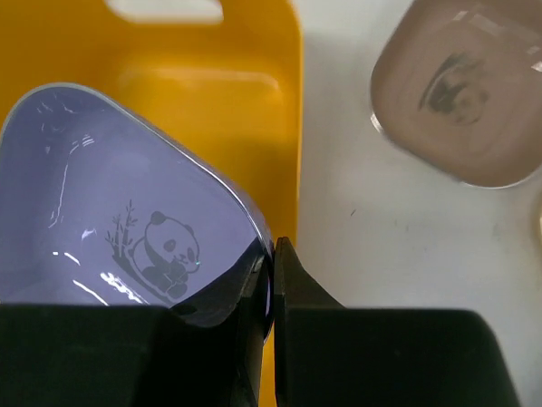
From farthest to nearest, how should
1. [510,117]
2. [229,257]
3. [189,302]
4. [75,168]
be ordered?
[510,117] → [75,168] → [229,257] → [189,302]

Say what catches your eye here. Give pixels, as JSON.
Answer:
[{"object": "plastic bin", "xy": [292, 101]}]

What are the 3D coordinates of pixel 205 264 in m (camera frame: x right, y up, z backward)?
(-0.030, -0.028, -0.167)

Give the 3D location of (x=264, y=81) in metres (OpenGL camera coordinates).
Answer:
(-0.006, 0.104, -0.302)

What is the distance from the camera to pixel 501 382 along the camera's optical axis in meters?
0.029

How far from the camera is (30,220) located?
0.190m

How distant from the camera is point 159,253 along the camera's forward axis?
0.176 meters

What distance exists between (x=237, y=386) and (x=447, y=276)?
26.9 cm

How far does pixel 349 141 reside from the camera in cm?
29.6

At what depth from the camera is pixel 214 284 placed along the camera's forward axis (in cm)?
9.3

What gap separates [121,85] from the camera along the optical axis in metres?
0.319

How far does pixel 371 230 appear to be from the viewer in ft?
0.969

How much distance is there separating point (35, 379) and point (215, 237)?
132 mm

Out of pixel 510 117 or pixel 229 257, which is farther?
pixel 510 117

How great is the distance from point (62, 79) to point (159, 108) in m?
0.075

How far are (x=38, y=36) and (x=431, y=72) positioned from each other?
295mm

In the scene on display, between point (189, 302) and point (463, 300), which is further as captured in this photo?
point (463, 300)

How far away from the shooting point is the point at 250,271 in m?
0.102
